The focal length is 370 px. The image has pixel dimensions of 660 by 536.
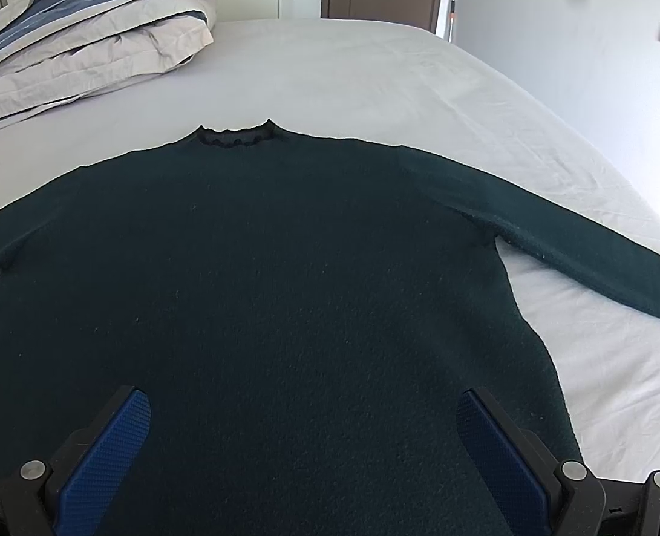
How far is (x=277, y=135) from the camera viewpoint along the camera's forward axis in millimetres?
493

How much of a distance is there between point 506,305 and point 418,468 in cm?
16.6

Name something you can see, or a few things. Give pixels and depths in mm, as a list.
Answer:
- bed (374, 71): 808 mm
- sweater (265, 289): 297 mm

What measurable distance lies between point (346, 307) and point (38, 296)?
0.294 meters

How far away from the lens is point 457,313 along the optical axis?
0.963 feet

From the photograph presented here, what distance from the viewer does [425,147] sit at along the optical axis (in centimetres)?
51.6

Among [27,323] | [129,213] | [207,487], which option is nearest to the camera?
[207,487]

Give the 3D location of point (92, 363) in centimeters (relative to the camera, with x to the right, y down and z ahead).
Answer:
(-18.3, 7.2, 23.9)

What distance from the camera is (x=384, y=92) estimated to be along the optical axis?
693mm

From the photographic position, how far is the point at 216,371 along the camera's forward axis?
24.3cm

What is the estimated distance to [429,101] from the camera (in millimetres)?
678

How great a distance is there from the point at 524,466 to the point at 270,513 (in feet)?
0.534

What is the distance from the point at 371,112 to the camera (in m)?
0.604

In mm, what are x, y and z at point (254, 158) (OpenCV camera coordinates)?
(-91, -135, 440)

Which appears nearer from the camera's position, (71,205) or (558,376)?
(558,376)

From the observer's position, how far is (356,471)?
0.668 feet

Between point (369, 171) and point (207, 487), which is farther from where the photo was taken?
point (369, 171)

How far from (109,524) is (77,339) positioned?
0.512ft
